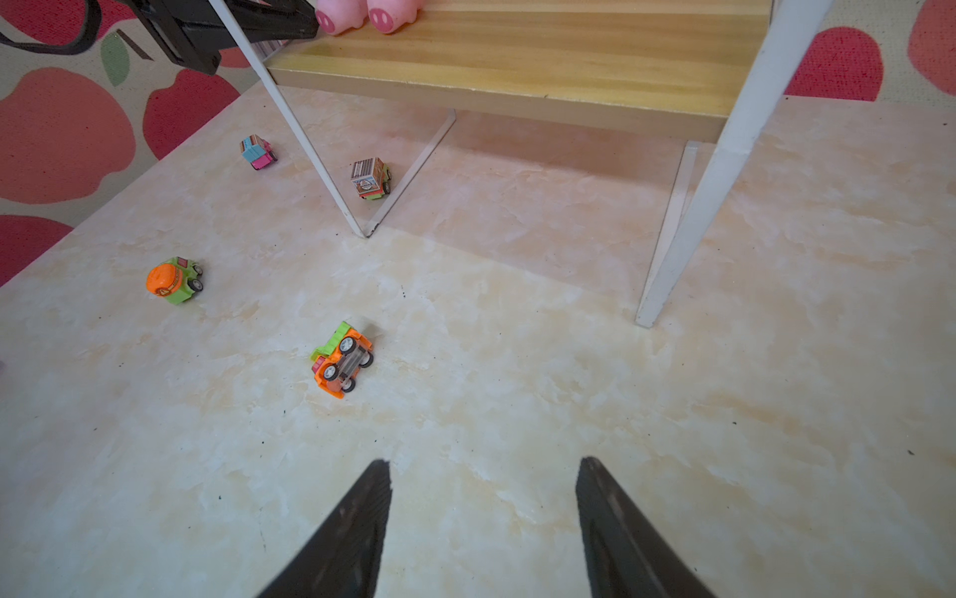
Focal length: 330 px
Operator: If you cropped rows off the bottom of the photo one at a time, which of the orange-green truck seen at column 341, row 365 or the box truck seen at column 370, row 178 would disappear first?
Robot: The orange-green truck.
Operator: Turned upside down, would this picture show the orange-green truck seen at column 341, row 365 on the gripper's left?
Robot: No.
